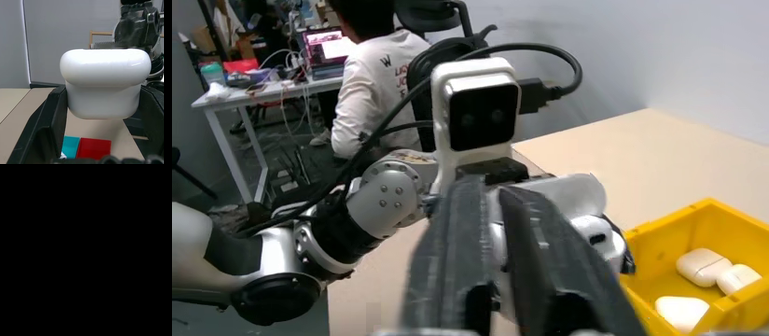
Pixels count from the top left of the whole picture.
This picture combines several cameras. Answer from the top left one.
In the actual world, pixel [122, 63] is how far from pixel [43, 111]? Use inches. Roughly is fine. around 2 inches
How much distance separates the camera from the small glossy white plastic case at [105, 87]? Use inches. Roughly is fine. around 3 inches
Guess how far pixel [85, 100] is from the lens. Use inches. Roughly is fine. around 3 inches
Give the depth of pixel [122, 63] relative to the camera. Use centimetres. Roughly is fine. around 7 centimetres
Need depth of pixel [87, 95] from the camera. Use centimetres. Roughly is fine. around 9 centimetres
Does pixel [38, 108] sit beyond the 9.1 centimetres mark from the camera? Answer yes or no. no
